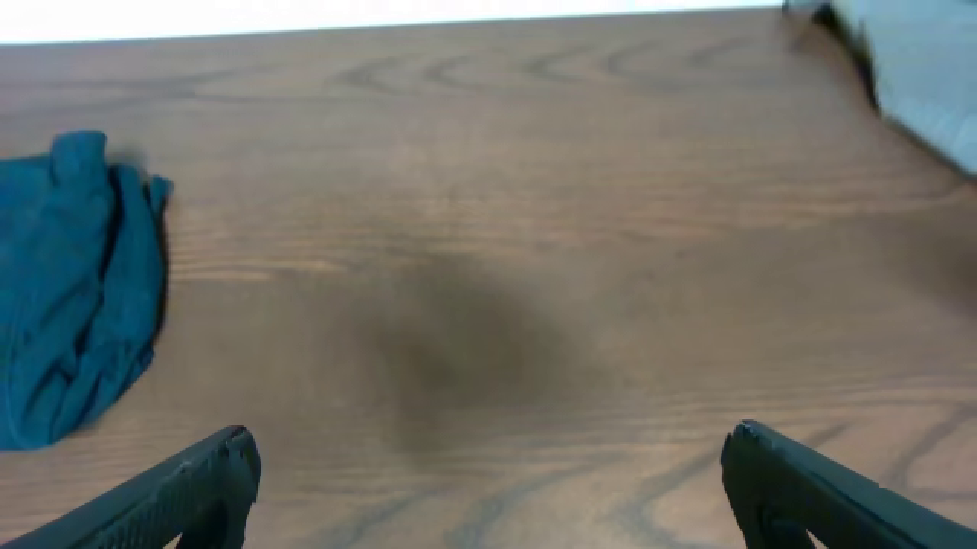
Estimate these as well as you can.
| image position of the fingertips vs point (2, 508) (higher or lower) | higher |
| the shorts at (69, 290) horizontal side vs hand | left |
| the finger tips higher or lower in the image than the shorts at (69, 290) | lower |
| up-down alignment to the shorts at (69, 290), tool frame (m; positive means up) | -0.097 |
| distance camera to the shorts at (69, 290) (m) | 0.361 |
